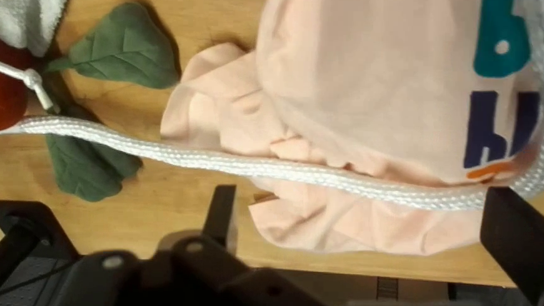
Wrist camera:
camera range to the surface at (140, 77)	32.6cm
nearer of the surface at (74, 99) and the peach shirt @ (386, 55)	The peach shirt @ (386, 55)
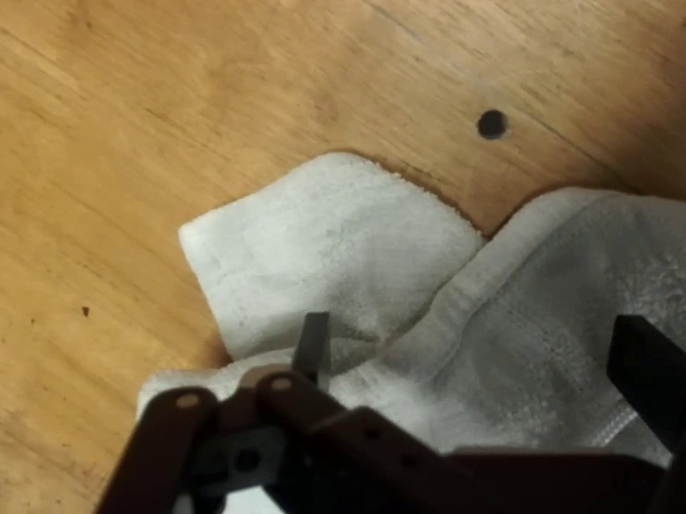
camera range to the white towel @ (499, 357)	16.5cm
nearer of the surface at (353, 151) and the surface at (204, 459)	The surface at (204, 459)
